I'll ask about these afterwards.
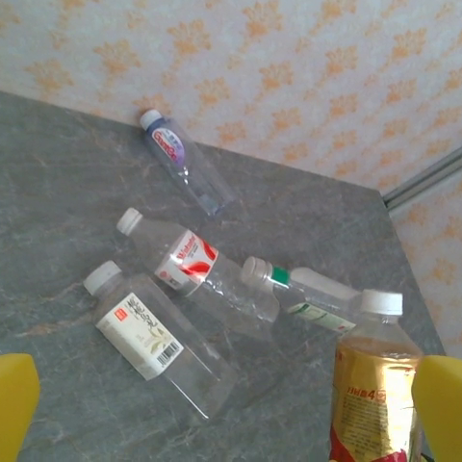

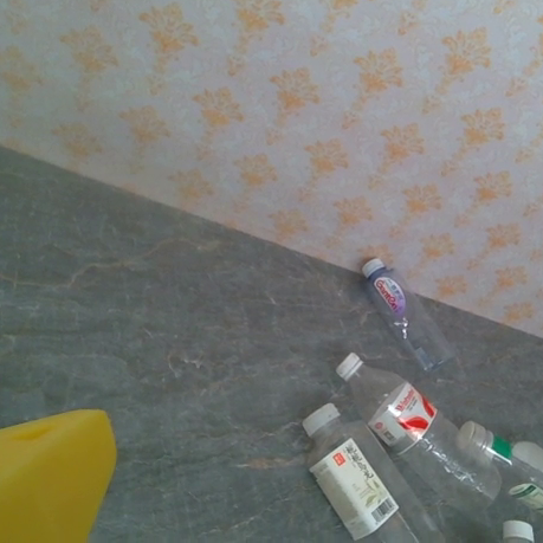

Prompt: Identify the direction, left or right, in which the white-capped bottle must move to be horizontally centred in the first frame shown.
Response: Right.

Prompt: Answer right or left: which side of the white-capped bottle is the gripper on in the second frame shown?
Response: Left.

